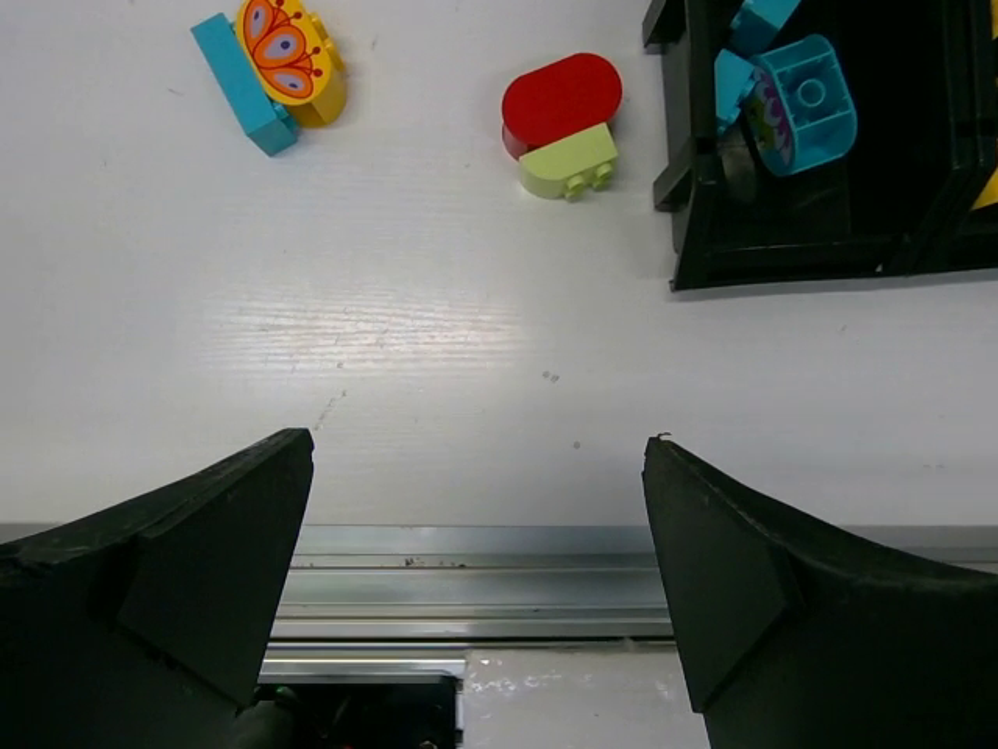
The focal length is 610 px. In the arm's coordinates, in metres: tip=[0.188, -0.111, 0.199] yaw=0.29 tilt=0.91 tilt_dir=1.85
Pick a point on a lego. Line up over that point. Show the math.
Lego: pixel (559, 170)
Where the gripper would land: (483, 421)
Offset right in the picture ≈ 0.038 m
Offset up in the picture ≈ 0.127 m
Picture right, in the arm's axes = (cos(yaw), sin(yaw)) = (cos(0.29), sin(0.29)) = (0.958, 0.286)
Picture up, in the arm's axes = (-sin(yaw), cos(yaw)) = (-0.286, 0.958)
Move = offset right × picture right + offset up × picture up = 0.038 × (0.958, 0.286) + 0.127 × (-0.286, 0.958) = (0.000, 0.133) m
New position = tip + move = (0.188, -0.111) + (0.000, 0.133) = (0.188, 0.022) m
Length of the move = √(0.000² + 0.133²) = 0.133 m
Already lined up (within 0.02 m)? 0.133 ≥ 0.02, so no
